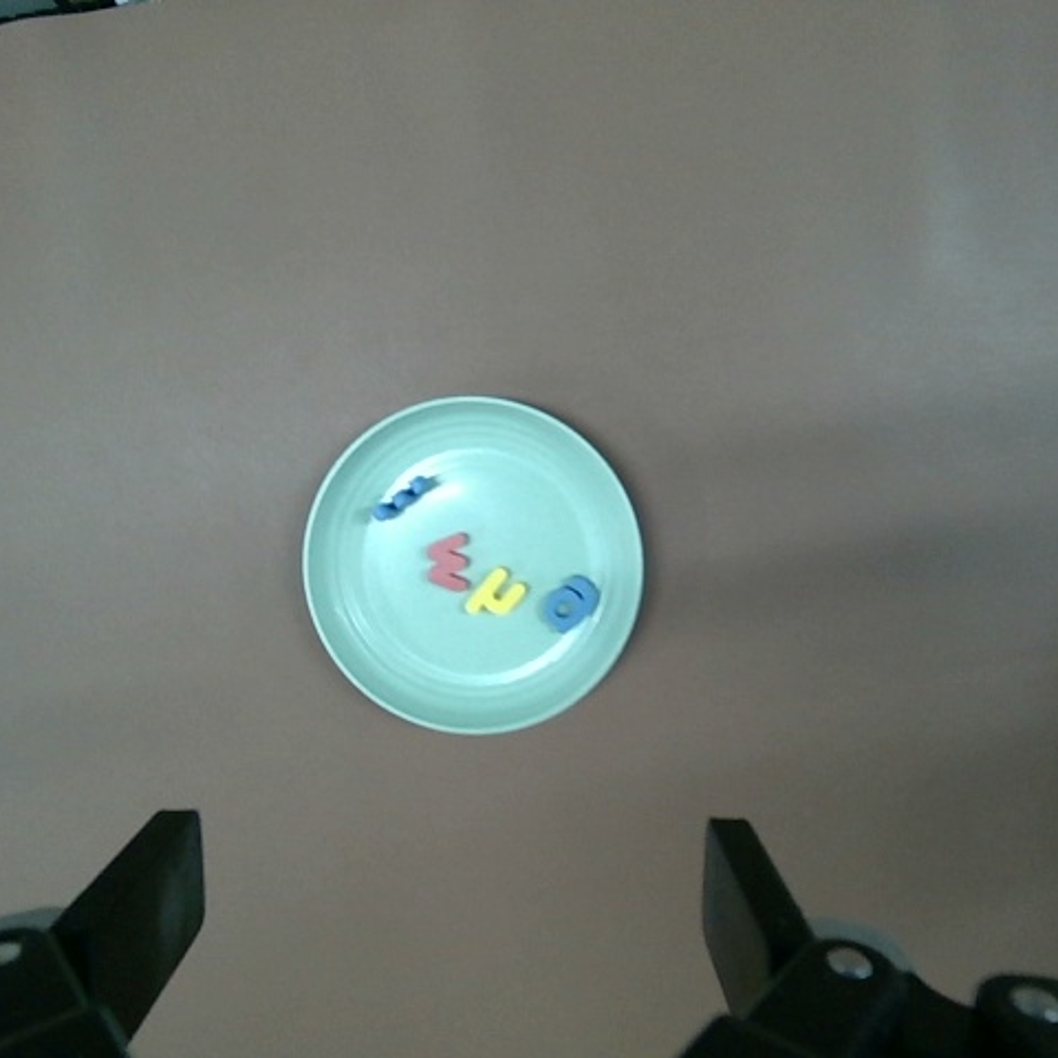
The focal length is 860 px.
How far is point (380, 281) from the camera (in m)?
0.512
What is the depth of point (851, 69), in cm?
48.4
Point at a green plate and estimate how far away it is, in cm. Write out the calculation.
Pixel: (461, 673)
Edge pixels: (303, 566), (644, 566)
Apparent size = 644 - 303 = 341 px
Physical size ≈ 20.1 cm
Distance = focal length * physical size / apparent size = 860 * 20.1 / 341 = 50.7 cm
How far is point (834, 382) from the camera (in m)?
0.503
